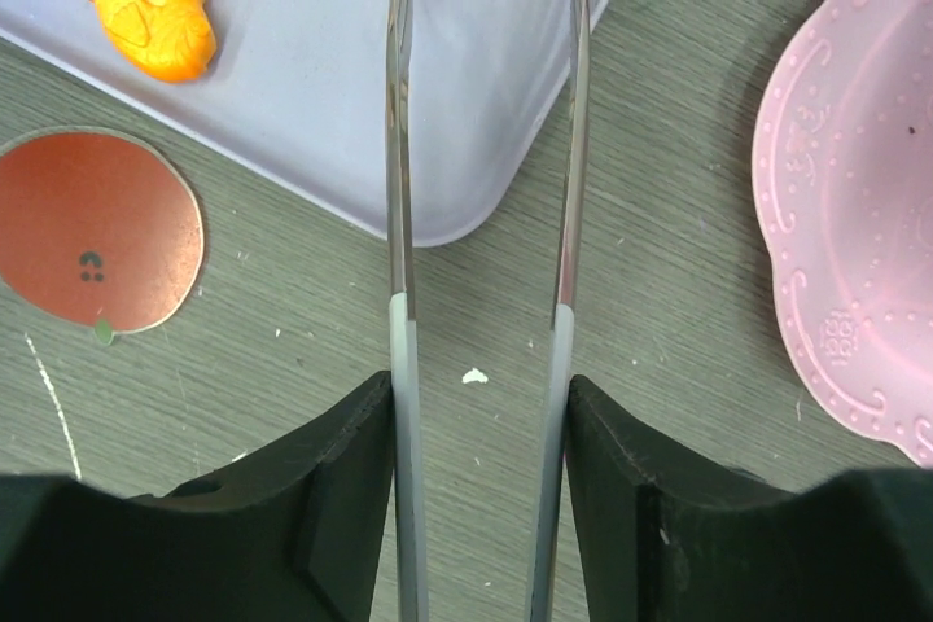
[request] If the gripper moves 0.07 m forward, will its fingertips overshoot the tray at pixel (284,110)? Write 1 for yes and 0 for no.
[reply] 0
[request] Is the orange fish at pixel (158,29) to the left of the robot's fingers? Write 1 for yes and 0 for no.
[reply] 1
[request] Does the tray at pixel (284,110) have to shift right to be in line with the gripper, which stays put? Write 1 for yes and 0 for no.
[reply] 1
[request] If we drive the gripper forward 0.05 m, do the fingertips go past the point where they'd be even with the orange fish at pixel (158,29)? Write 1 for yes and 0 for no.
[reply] 0
